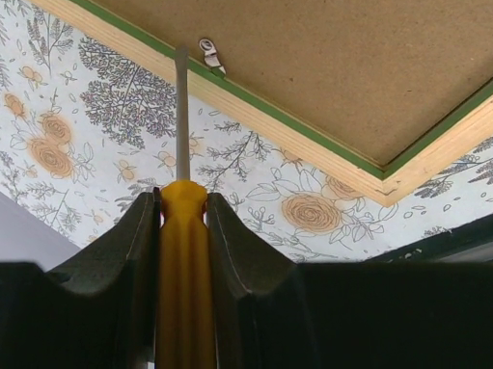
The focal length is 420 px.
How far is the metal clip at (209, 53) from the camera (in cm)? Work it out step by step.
Actual size ≈ 2.1 cm
Endpoints: (203, 38), (218, 75)
Apparent size = sqrt((218 - 203)^2 + (75 - 38)^2) = 40 px
Depth = focal length * actual size / apparent size = 420 * 2.1 / 40 = 22.1 cm
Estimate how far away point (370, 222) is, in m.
0.27
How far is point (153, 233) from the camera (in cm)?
10.3
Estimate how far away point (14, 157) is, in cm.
38.4
